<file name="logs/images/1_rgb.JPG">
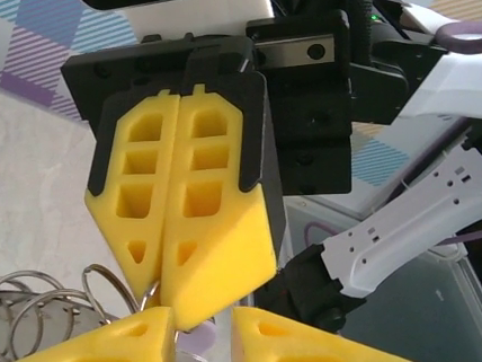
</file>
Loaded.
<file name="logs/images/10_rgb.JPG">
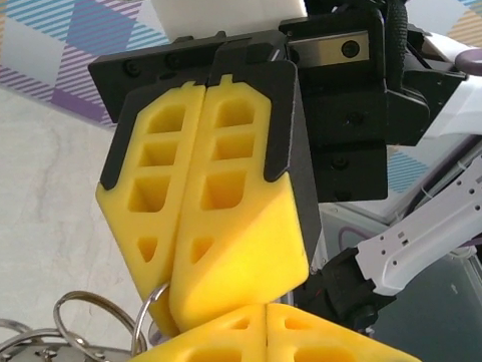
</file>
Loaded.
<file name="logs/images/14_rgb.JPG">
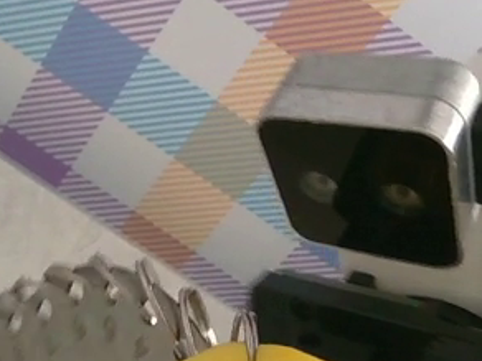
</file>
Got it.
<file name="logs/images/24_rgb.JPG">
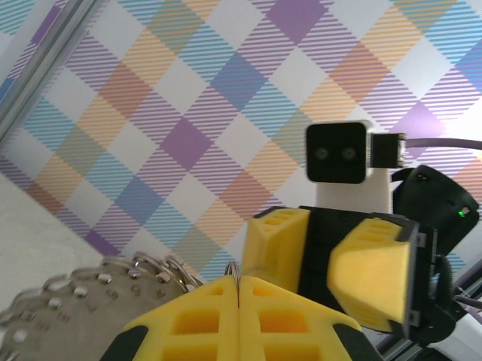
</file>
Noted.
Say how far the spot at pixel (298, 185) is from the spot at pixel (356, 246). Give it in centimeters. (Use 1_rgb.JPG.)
34.8 centimeters.

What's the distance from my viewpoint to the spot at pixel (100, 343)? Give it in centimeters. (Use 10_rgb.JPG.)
42.8 centimeters.

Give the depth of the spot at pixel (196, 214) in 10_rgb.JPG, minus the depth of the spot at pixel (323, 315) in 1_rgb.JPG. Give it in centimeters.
-42.8 centimeters.

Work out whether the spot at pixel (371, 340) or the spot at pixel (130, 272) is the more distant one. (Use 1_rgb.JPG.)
The spot at pixel (371, 340).

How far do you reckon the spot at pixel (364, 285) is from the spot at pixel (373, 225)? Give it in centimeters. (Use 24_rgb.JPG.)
4.6 centimeters.

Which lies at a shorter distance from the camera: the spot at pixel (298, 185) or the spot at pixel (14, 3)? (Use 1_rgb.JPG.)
The spot at pixel (298, 185).

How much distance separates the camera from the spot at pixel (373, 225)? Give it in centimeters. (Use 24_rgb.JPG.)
15.4 centimeters.

